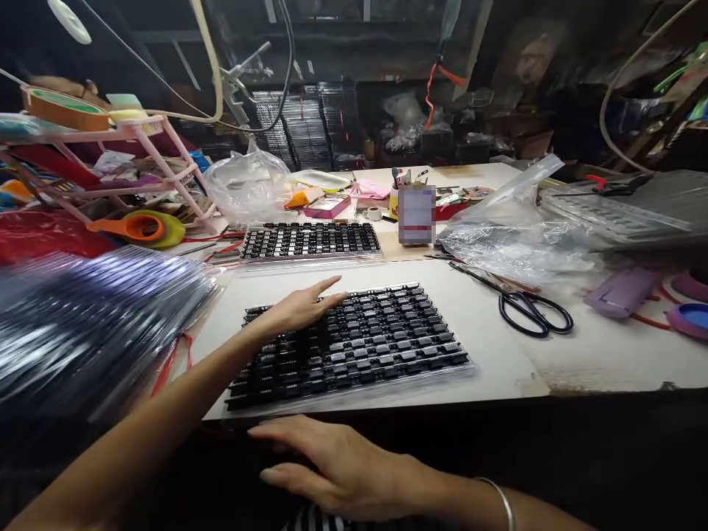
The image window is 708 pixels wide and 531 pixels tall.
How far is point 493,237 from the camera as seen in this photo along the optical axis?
0.502 metres

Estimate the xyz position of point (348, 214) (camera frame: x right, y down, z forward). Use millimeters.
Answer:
(-17, -216, 731)

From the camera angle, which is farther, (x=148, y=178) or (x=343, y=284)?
(x=148, y=178)

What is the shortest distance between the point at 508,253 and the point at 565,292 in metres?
0.137

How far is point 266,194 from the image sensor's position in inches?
24.41

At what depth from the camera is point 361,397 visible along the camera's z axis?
0.948 feet

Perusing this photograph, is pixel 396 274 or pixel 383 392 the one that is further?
pixel 396 274

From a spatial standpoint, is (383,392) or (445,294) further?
(445,294)

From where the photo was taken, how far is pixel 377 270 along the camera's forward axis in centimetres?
49.6

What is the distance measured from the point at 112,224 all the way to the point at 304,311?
2.071 ft

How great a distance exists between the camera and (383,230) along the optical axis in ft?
2.162

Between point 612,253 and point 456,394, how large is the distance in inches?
18.77

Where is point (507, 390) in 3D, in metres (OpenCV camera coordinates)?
(0.194, 0.210, 0.286)

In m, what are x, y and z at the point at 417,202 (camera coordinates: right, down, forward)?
(0.140, -0.183, 0.497)

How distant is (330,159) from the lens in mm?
2453

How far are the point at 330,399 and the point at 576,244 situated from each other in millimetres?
588

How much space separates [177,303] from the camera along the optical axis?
38.5 centimetres

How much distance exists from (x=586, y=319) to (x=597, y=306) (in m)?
0.036

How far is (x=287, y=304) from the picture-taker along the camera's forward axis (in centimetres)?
29.3

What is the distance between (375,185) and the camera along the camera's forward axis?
793 millimetres

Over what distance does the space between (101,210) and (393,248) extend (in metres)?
0.840

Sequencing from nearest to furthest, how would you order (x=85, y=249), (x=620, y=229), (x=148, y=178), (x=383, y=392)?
1. (x=383, y=392)
2. (x=620, y=229)
3. (x=148, y=178)
4. (x=85, y=249)

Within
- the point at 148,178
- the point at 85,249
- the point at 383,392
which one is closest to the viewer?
the point at 383,392
